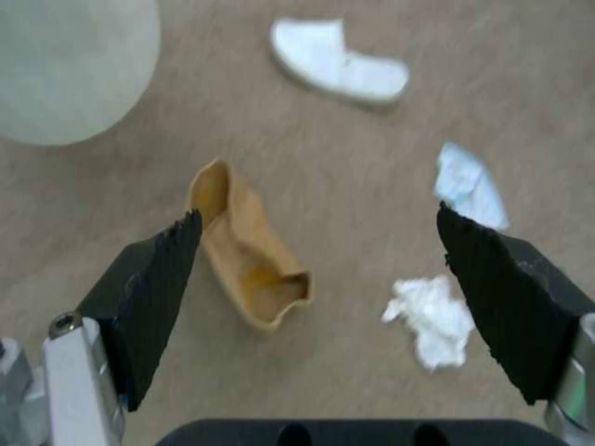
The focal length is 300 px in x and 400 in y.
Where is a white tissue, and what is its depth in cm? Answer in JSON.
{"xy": [440, 321], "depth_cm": 39.6}
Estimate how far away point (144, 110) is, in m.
0.450
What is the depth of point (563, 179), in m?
0.572
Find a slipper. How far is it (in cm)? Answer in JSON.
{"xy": [310, 50], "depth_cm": 52.6}
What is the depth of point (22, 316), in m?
0.329
